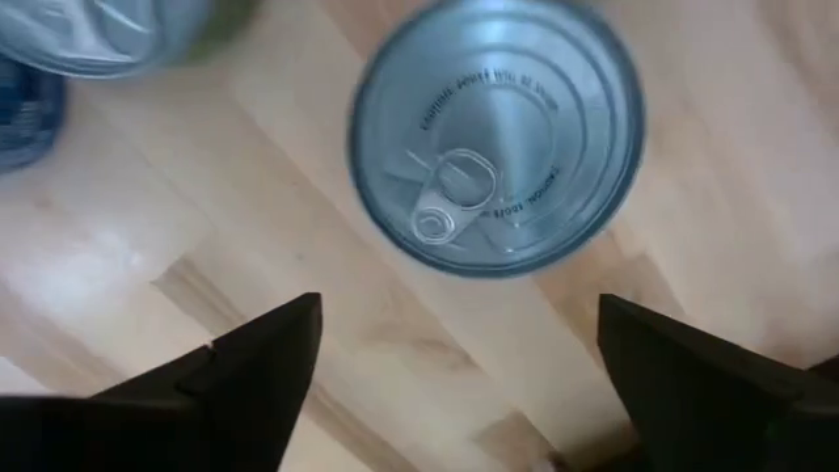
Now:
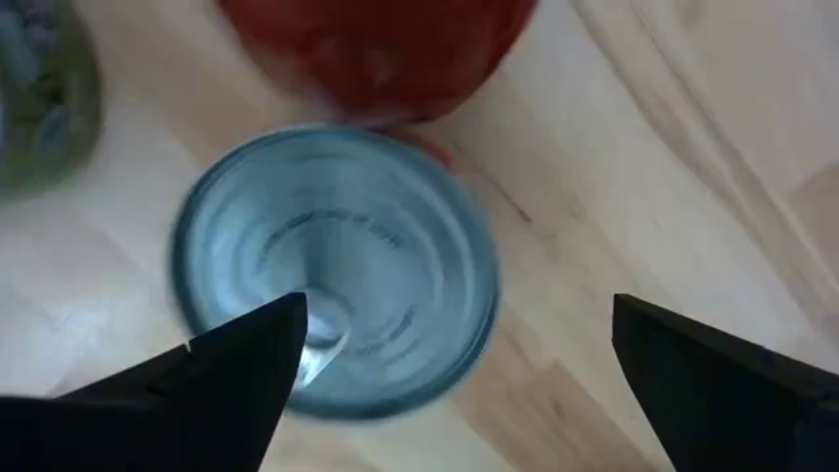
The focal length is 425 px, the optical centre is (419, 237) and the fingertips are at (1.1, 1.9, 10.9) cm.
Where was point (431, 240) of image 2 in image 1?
[587, 97]
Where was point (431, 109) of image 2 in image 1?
out of view
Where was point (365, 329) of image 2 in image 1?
[509, 190]
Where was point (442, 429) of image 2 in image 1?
[526, 309]
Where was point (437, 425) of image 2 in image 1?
[523, 306]
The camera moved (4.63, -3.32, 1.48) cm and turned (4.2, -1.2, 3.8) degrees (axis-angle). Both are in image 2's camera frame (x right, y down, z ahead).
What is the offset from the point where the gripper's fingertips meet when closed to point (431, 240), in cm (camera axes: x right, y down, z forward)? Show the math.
Match in image 1: (587, 97)
Lens distortion: small
Without the rotation = (587, 97) rotated by (-4.2, 1.2, -3.8) degrees = (585, 119)
Parallax in x = 585 - 431 = 154 px
Pixels from centre = 585 - 419 = 166 px
Depth = (focal length * move right - pixels from centre * move ahead) / parallax = (425 * 4.63 - 166 * 1.48) / 154 = (1967.75 - 245.68) / 154 = 1722.07 / 154 = 11.2 cm
Right of the camera = (x - centre x) * depth / focal length = (431 - 419) * 11.2 / 425 = 0.3 cm
Down from the camera = (y - centre y) * depth / focal length = (240 - 237) * 11.2 / 425 = 0.1 cm
From the fingertips = (right, down, depth) - fingertips = (0.3, 0.1, 11.2) - (1.1, 1.9, 10.9) = (-0.8, -1.8, 0.3) cm
Would closing now pinch that exact spot? maybe
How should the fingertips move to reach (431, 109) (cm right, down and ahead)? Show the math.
Match in image 1: out of view, so can't triangulate
Estimated depth ~ 12.2 cm
Right of the camera = (x - centre x) * depth / focal length = (431 - 419) * 12.2 / 425 = 0.3 cm
Down from the camera = (y - centre y) * depth / focal length = (109 - 237) * 12.2 / 425 = -3.7 cm
From the fingertips = (right, down, depth) - fingertips = (0.3, -3.7, 12.2) - (1.1, 1.9, 10.9) = (-0.8, -5.6, 1.3) cm
Would closing now pinch that exact spot? no
